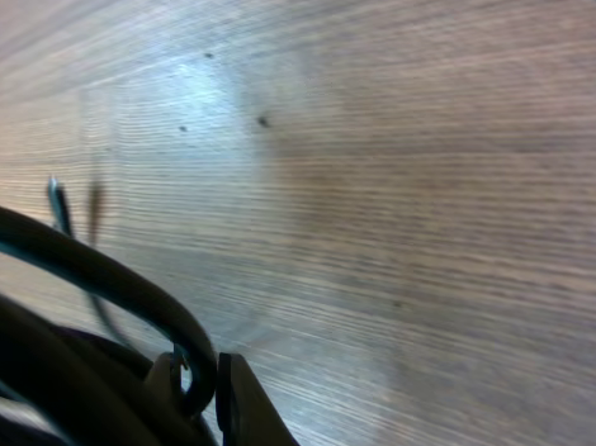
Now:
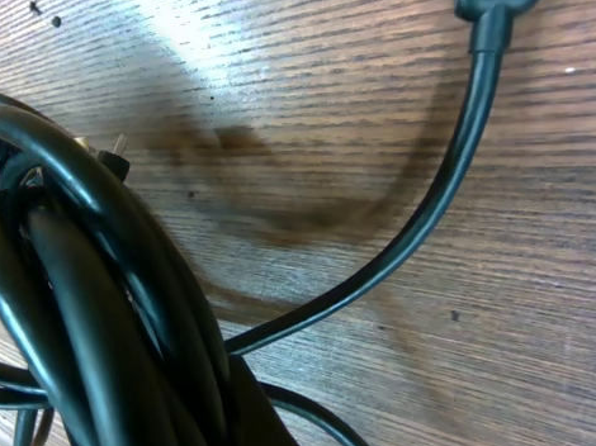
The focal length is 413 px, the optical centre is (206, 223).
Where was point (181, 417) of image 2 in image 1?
on the gripper
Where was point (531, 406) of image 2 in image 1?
out of view
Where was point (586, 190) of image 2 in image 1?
out of view
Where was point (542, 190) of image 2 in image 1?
out of view
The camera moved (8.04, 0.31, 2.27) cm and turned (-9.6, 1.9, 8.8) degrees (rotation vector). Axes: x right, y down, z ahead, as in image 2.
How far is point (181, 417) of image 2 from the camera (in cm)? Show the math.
In image 1: it moves with the camera, so can't triangulate
Depth by eye ≈ 6.7 cm
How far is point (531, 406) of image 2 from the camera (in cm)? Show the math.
In image 1: out of view, so can't triangulate
Depth by eye ≈ 10.9 cm
